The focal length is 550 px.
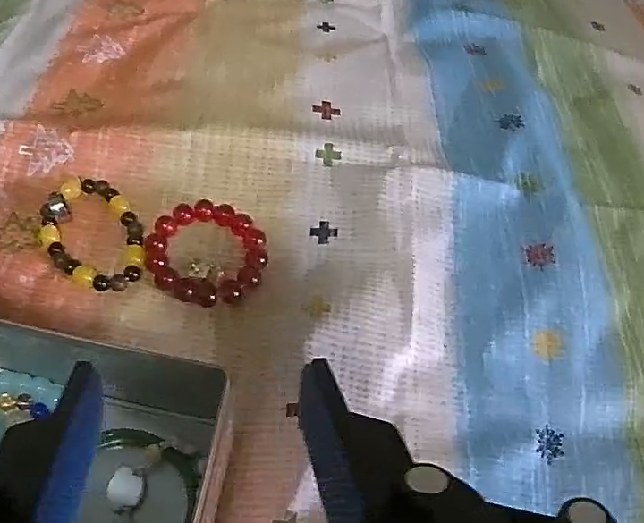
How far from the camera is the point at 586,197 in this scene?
37.5cm

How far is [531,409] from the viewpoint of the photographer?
0.284 m

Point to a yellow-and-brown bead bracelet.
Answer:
(93, 234)

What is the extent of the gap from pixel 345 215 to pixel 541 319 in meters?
0.136

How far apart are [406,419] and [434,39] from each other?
0.346m

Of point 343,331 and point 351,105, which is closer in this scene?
point 343,331

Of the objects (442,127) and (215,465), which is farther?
(442,127)

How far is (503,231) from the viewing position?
344mm

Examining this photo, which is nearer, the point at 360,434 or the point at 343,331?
the point at 360,434

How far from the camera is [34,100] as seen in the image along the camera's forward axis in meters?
0.375

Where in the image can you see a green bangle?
(122, 440)

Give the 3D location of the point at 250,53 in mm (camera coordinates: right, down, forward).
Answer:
(-54, -170, 425)

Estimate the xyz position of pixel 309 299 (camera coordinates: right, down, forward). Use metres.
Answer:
(-0.006, 0.021, 0.303)

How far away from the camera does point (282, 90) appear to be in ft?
1.307

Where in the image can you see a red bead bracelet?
(205, 252)

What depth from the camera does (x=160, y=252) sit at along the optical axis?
1.018 feet

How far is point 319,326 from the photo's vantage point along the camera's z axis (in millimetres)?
290

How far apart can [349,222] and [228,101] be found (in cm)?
13.4

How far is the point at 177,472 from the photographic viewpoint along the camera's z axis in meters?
0.236

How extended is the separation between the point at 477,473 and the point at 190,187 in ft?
0.792
